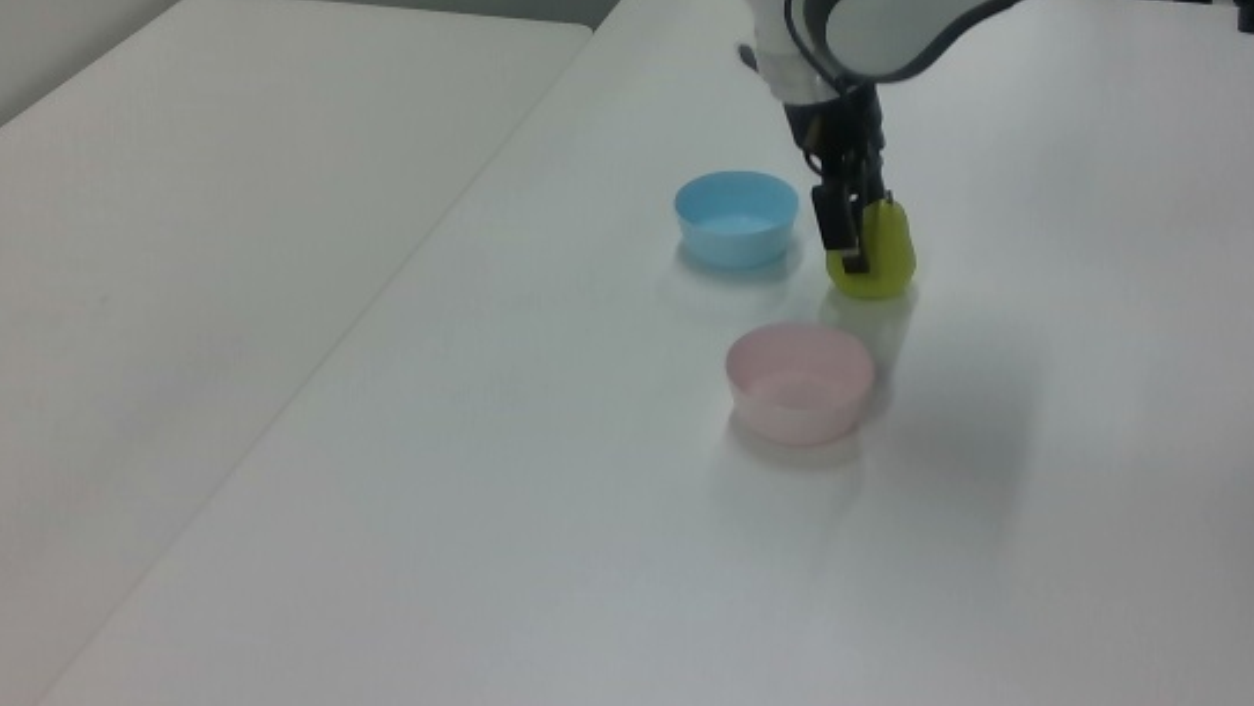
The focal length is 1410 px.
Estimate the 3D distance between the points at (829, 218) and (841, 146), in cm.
5.8
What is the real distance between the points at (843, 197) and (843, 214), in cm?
1.5
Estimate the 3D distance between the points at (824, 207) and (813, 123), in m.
0.068
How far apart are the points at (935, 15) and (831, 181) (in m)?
0.228
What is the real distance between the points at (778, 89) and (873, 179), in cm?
17.3
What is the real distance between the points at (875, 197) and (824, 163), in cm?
12.8
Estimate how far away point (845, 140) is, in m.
1.132
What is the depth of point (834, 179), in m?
1.143
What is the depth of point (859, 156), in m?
1.177
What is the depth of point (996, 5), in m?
0.923
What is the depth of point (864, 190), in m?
1.164
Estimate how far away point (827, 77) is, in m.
1.089
